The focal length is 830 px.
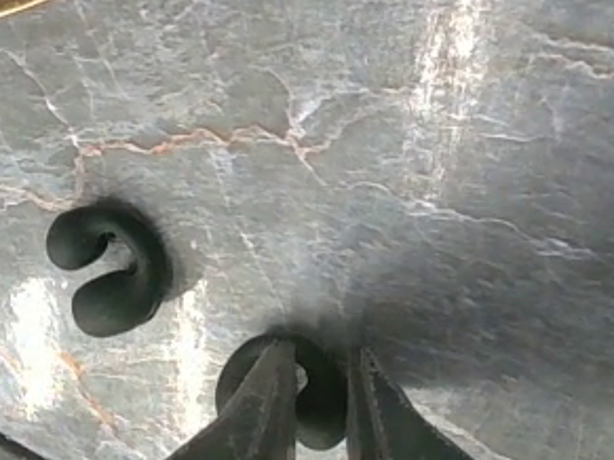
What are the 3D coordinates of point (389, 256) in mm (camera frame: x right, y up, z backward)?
(14, -4, -139)

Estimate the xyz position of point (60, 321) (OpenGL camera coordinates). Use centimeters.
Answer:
(-5.8, -2.2, -19.5)

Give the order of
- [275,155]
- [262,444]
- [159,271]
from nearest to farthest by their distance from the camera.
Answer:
[262,444] → [275,155] → [159,271]

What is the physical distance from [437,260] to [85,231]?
7.2 centimetres

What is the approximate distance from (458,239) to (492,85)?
2.6cm

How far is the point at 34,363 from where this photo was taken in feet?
0.684

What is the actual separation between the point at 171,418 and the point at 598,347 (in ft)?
0.332

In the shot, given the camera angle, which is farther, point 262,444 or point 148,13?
point 148,13

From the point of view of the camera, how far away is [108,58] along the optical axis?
0.504 ft

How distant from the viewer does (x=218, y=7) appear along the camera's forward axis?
137 millimetres

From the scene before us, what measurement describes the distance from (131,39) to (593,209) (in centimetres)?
8.5

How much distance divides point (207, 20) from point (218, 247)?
0.043 metres

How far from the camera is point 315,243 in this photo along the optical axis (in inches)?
5.74

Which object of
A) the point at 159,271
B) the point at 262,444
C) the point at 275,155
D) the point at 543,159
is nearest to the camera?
the point at 262,444

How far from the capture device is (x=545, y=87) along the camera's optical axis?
11.4cm

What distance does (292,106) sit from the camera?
0.449 ft

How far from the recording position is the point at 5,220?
7.49 inches

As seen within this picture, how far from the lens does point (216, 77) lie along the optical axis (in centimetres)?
14.2

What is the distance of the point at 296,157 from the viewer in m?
0.140

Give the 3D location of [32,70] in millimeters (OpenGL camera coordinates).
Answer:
(-54, 32, -166)

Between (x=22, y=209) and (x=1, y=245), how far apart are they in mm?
15

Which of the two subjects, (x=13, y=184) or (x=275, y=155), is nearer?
(x=275, y=155)

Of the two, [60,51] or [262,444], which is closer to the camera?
[262,444]
